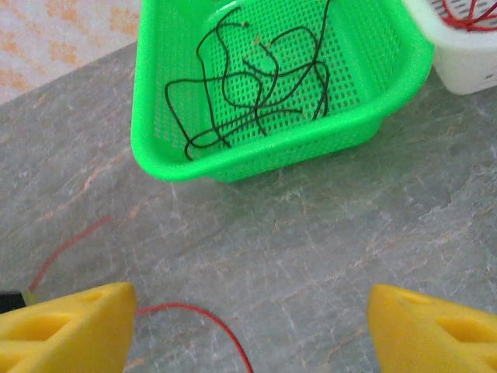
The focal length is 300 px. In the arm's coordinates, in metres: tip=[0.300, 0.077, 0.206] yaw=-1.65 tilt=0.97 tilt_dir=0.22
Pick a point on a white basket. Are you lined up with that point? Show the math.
White basket: at (464, 62)
Going straight down, the gripper lands at: (344, 319)
Offset right in the picture ≈ 0.117 m
Offset up in the picture ≈ 0.165 m
Picture right, in the arm's axes = (cos(yaw), sin(yaw)) = (cos(-1.65), sin(-1.65)) = (-0.079, -0.997)
Picture up, in the arm's axes = (-sin(yaw), cos(yaw)) = (0.997, -0.079)
Move = offset right × picture right + offset up × picture up = 0.117 × (-0.079, -0.997) + 0.165 × (0.997, -0.079) = (0.155, -0.130) m
Goal = tip + move = (0.300, 0.077) + (0.155, -0.130) = (0.455, -0.053) m
Length of the move = √(0.155² + (-0.130)²) = 0.202 m
Lined up (within 0.02 m)? 0.202 ≥ 0.02, so no
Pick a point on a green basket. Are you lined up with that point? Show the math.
Green basket: at (377, 54)
Going straight down, the gripper lands at: (344, 319)
Offset right in the picture ≈ 0.068 m
Offset up in the picture ≈ 0.229 m
Picture right, in the arm's axes = (cos(yaw), sin(yaw)) = (cos(-1.65), sin(-1.65)) = (-0.079, -0.997)
Picture up, in the arm's axes = (-sin(yaw), cos(yaw)) = (0.997, -0.079)
Move = offset right × picture right + offset up × picture up = 0.068 × (-0.079, -0.997) + 0.229 × (0.997, -0.079) = (0.223, -0.086) m
Goal = tip + move = (0.300, 0.077) + (0.223, -0.086) = (0.523, -0.009) m
Length of the move = √(0.223² + (-0.086)²) = 0.239 m
Lined up (within 0.02 m)? 0.239 ≥ 0.02, so no
